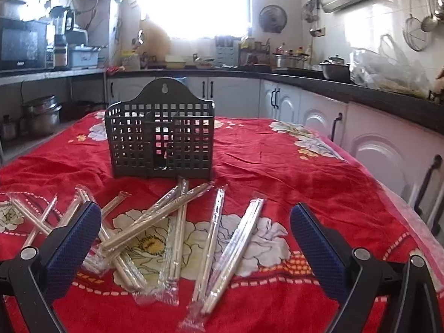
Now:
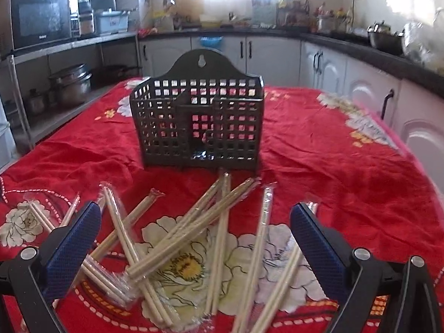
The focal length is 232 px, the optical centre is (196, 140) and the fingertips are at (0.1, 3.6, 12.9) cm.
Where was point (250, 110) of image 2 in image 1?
[204, 127]
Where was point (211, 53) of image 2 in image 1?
[173, 82]
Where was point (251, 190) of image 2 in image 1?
[206, 191]
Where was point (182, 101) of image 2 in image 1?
[147, 119]
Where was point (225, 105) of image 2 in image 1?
[183, 122]
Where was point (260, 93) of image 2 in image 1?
[212, 113]
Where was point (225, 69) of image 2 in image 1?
[184, 96]
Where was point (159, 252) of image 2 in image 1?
[127, 232]
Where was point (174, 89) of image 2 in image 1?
[141, 112]
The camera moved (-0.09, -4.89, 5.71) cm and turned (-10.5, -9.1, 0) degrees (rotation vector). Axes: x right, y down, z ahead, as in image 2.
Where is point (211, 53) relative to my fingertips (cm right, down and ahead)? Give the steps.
Same point in image 1: (173, 82)
Lens distortion: too large to triangulate
Estimated depth ~ 32.2 cm
Right of the camera ~ 2.1 cm
Down from the camera ~ -12.7 cm
Offset = (right, down, depth) - fingertips = (2.1, -12.7, 32.2) - (0.1, 3.6, 12.9) = (2.0, -16.3, 19.3) cm
Between the fingers? no
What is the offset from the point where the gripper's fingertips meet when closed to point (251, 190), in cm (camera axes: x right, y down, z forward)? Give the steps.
Same point in image 1: (206, 191)
Lens distortion: small
Corrected for the turn = (206, 191) rotated by (10.5, 9.1, 0) degrees = (243, 148)
Disparity in y = 148 - 190 = -42 px
Pixels from centre = 148 - 140 = 8 px
Depth = (focal length * move down - pixels from centre * move ahead) / disparity = (232 * (-4.89) - 8 * 5.71) / (-42) = (-1134.48 - 45.68) / (-42) = -1180.16 / (-42) = 28.1 cm
Right of the camera ~ 6.9 cm
Down from the camera ~ 6.3 cm
Offset = (right, down, depth) - fingertips = (6.9, 6.3, 28.1) - (0.1, 3.6, 12.9) = (6.8, 2.7, 15.2) cm
Between the fingers? no
